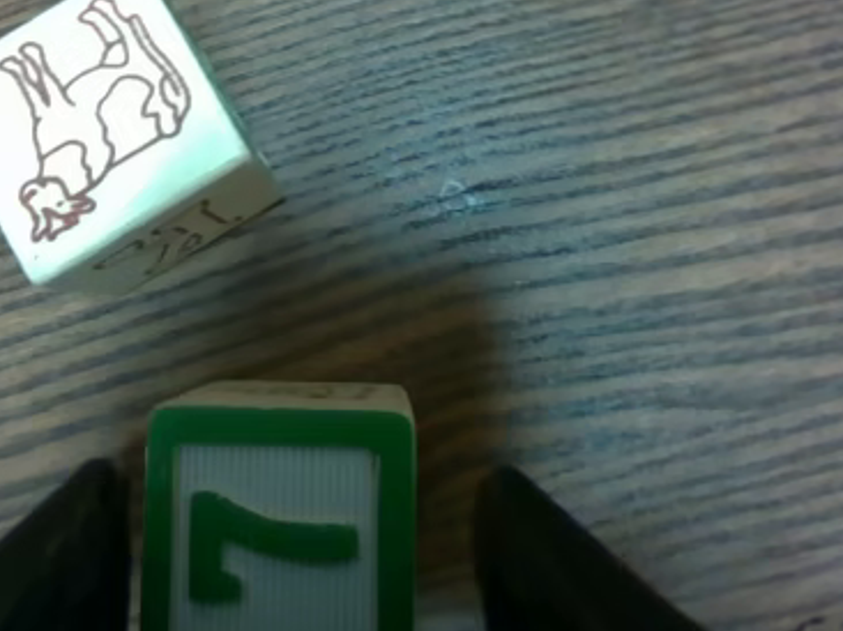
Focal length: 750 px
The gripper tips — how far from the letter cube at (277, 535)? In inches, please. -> Approx. 0.8 inches.
